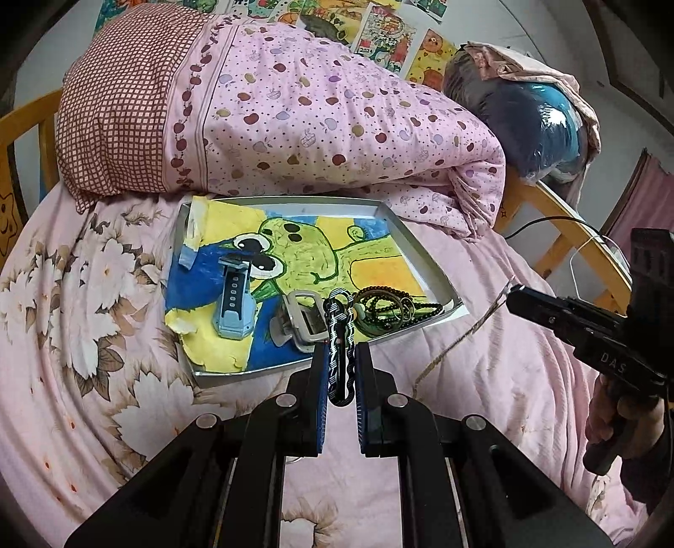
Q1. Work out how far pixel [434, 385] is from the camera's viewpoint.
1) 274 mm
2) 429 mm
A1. 1

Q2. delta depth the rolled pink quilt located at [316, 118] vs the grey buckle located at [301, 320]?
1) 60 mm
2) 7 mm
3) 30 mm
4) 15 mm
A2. 1

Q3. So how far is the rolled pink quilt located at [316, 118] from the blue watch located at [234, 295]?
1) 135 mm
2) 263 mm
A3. 2

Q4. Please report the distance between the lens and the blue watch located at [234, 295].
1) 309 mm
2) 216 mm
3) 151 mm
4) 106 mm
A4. 2

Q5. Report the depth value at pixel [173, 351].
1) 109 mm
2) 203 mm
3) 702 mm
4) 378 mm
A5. 2

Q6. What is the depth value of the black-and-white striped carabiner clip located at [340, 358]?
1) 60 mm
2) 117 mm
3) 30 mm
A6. 2

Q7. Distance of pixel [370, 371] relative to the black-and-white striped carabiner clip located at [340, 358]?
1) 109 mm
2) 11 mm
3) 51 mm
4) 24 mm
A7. 4

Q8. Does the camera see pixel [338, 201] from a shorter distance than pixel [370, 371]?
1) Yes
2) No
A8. 2

